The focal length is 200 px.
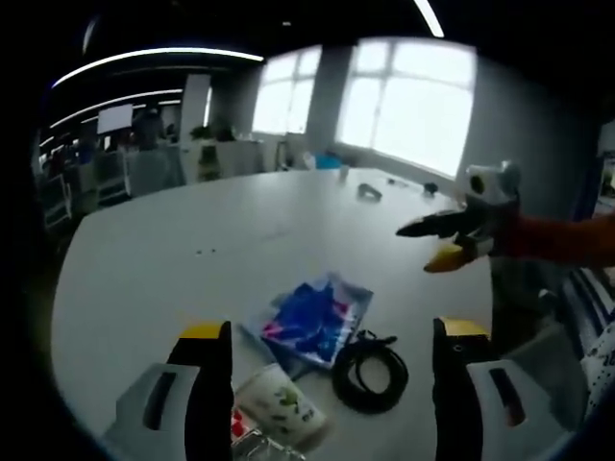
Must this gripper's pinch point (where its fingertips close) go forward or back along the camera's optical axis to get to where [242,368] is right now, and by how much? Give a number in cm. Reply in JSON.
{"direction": "forward", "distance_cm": 8.8}

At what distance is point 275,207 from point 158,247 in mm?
408

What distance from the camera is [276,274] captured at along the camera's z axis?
0.39 meters

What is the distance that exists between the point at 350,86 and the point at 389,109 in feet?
2.36

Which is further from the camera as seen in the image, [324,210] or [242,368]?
[324,210]

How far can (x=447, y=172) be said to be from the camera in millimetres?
1928

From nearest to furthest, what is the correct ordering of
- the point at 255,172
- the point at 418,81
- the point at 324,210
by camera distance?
the point at 324,210
the point at 255,172
the point at 418,81

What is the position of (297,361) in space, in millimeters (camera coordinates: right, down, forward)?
(-38, 163, 227)

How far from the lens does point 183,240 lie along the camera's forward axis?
42.1 centimetres

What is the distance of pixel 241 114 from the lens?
382.8 centimetres

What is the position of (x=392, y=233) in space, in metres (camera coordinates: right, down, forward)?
(0.220, -0.008, 0.655)

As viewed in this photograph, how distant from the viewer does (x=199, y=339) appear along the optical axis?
0.07 meters

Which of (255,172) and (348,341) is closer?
(348,341)

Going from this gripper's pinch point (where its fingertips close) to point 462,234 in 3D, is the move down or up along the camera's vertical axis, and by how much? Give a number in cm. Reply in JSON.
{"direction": "up", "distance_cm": 5.3}

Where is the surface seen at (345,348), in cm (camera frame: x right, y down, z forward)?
(2.7, 16.1, 26.1)

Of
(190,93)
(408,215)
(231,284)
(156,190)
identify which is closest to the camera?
(231,284)

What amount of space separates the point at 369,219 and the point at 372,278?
1.103 feet

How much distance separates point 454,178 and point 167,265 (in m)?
2.42

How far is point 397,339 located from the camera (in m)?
0.29

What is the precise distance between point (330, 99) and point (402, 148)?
132.8 centimetres

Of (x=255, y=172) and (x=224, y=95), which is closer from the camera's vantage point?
(x=255, y=172)

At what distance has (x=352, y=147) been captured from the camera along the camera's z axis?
256.8 centimetres

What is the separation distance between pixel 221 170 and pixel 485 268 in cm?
163.2

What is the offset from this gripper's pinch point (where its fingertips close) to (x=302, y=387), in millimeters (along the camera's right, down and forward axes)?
(-28, 143, 83)

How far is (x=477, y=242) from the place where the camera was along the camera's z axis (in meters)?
0.21

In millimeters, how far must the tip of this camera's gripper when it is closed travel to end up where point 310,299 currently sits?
197

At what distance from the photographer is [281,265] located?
16.61 inches
